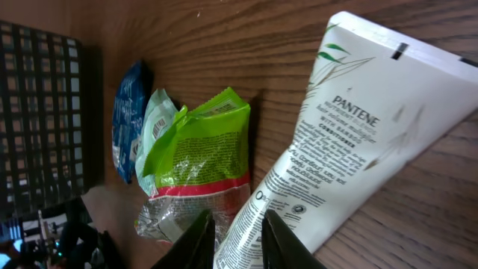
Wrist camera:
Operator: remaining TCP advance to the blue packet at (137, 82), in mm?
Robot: Close to 248 millimetres.
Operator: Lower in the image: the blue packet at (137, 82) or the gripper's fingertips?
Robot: The gripper's fingertips are lower in the image.
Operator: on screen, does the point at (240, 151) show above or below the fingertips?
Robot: The point at (240, 151) appears above the fingertips in the shot.
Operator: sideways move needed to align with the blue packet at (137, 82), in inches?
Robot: About 5.3 inches to the left, I think.
